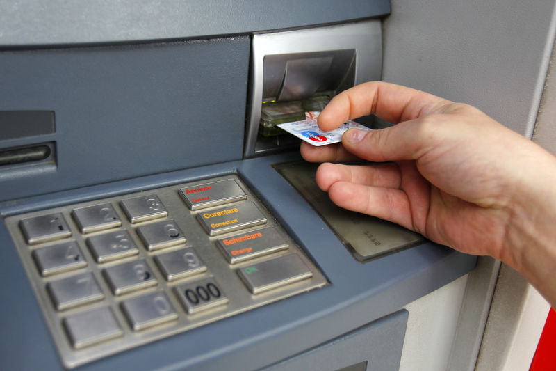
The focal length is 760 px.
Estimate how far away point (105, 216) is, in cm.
42.4
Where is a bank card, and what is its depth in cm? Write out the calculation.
Position in the image: (316, 133)
Edge pixels: (276, 125), (370, 129)
Apparent size = sqrt((370 - 276)**2 + (129 - 125)**2) = 94 px
Real size ~ 5.9 cm
Depth = focal length * real size / apparent size = 760 * 5.9 / 94 = 47.7 cm
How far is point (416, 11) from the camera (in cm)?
50.8
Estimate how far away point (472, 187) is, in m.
0.436
